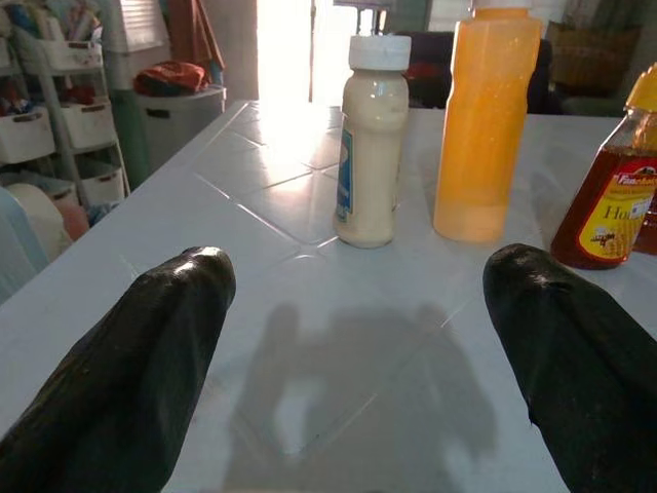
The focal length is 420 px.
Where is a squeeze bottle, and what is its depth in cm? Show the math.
Position in the image: (496, 43)
Endpoints: (445, 114), (523, 123)
Span in the image = sqrt((523 - 445)^2 + (123 - 114)^2) = 79 px
Real span: about 5.3 cm
Depth = focal length * real span / span in the image = 420 * 5.3 / 79 = 28.2 cm
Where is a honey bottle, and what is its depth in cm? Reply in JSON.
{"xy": [603, 221], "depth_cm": 28.0}
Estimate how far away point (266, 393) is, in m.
0.185
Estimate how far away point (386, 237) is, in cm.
30.6
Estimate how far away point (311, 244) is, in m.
0.304
